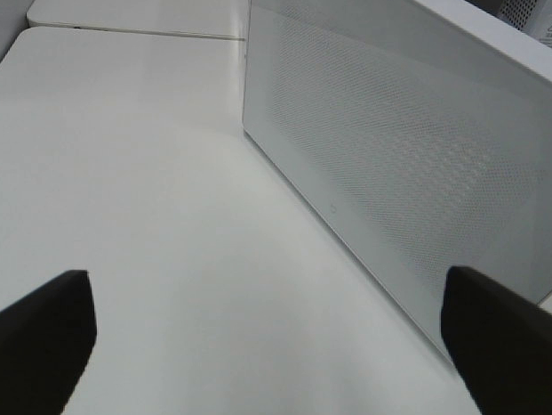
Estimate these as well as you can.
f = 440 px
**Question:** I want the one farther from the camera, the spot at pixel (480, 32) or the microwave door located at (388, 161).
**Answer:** microwave door located at (388, 161)

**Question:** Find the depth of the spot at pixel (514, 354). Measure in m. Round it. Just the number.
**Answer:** 0.09

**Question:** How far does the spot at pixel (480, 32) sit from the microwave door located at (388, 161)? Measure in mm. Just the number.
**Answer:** 113

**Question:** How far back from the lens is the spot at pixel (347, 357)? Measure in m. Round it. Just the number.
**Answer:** 0.36

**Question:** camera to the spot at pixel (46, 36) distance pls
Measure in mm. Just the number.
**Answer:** 611

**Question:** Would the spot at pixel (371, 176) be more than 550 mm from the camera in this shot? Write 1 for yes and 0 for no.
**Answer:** 0

